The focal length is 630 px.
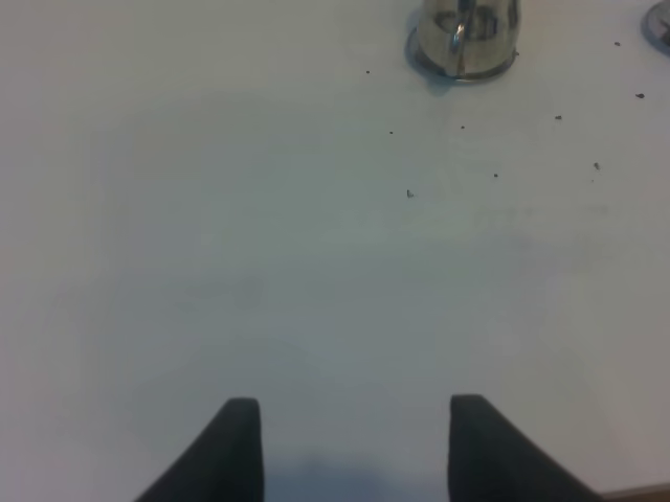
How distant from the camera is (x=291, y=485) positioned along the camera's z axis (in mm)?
360

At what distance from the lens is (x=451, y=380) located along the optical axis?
39.4 centimetres

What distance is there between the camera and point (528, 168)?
1.600 ft

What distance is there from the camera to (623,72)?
0.550 metres

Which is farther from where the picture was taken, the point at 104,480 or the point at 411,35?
the point at 411,35

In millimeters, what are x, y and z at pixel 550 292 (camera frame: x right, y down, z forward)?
(144, 30, 427)

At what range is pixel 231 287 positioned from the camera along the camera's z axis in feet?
1.409

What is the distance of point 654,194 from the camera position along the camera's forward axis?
0.474 meters

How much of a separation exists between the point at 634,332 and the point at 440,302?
124mm

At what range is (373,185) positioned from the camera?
0.479 metres

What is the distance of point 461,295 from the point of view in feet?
1.396

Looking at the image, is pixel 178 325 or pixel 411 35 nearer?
pixel 178 325

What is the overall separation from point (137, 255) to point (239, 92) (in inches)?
6.82

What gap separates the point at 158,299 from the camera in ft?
1.392

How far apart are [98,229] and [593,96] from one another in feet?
1.332

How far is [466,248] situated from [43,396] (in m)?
0.288

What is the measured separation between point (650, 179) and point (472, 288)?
0.173 metres

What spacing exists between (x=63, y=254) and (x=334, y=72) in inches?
10.46

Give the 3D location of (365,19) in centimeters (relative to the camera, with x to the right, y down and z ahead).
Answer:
(2.9, -21.1, 59.2)

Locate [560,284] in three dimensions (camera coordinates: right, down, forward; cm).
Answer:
(15.2, 2.5, 43.1)
